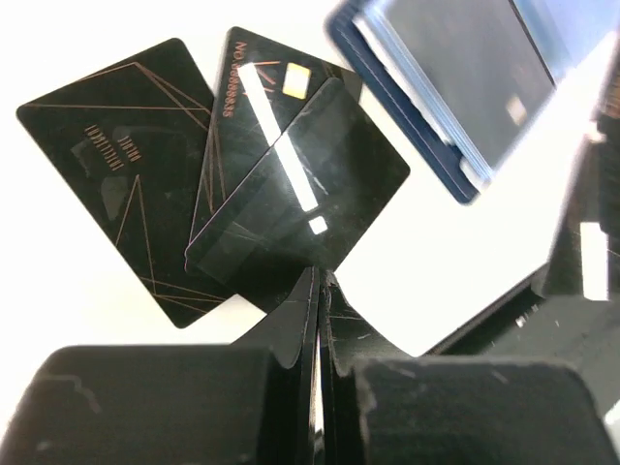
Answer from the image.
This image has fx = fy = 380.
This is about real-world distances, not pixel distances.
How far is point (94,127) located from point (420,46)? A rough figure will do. Around 12 centimetres
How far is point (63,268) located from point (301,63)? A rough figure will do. Around 11 centimetres
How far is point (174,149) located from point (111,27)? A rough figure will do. Around 4 centimetres
